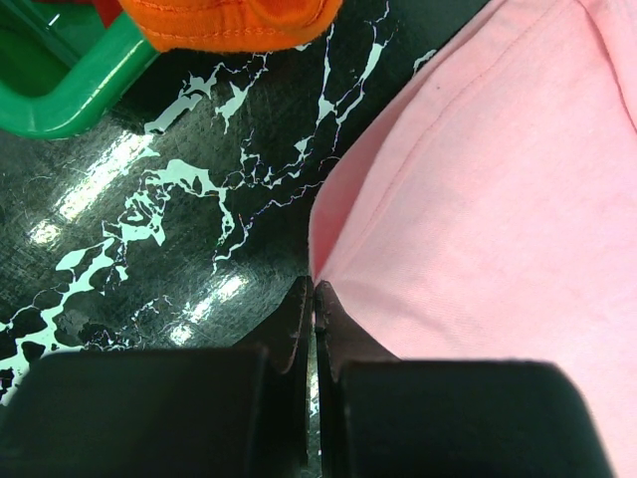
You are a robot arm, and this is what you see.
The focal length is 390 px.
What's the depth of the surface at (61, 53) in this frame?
15.4 centimetres

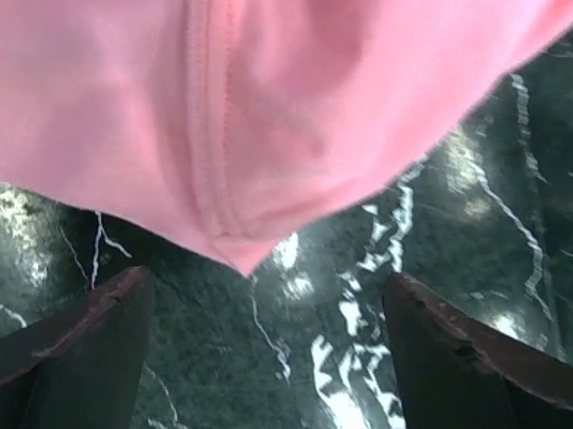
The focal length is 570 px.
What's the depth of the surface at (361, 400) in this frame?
23.0 centimetres

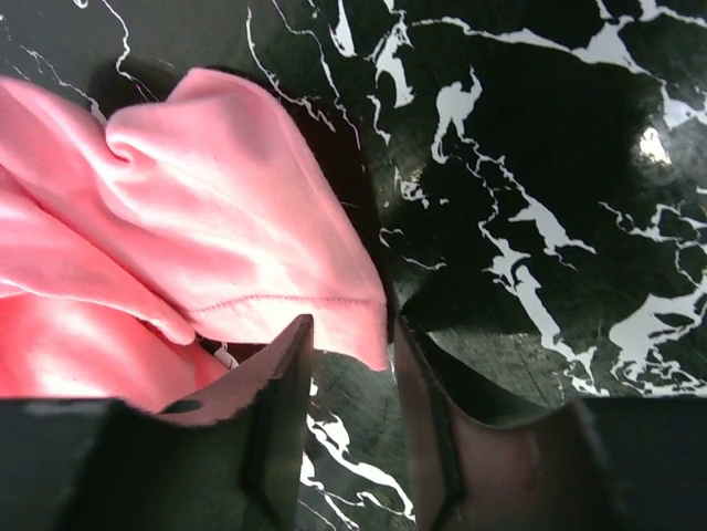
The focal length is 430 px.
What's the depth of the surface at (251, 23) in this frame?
12.2 centimetres

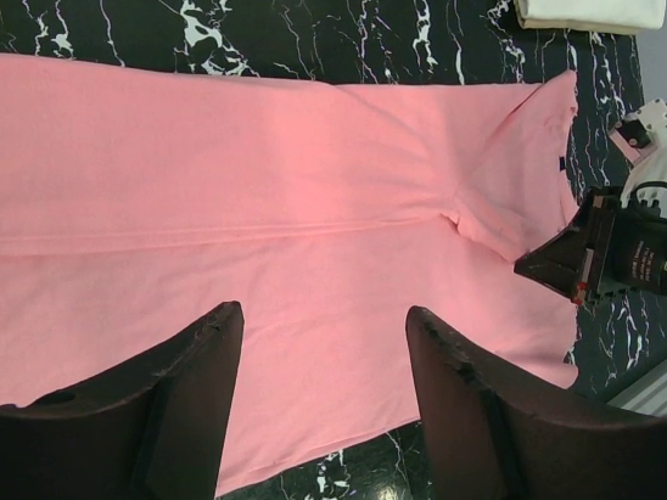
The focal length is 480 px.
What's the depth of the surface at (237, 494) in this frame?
36.0 centimetres

